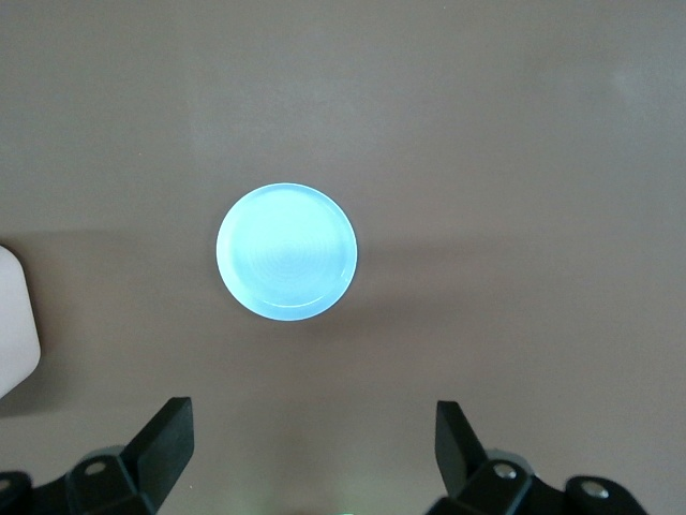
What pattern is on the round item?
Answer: It has faint concentric rings on its surface.
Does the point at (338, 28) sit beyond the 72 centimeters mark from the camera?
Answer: nope
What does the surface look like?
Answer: It is a plain, smooth, greyish-brown surface with soft shadows.
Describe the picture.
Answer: A light blue plate-like disc lies on a plain surface, with a white rounded object at the left edge and two black gripper fingers at the bottom.
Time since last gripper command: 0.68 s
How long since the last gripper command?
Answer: 0.68 s
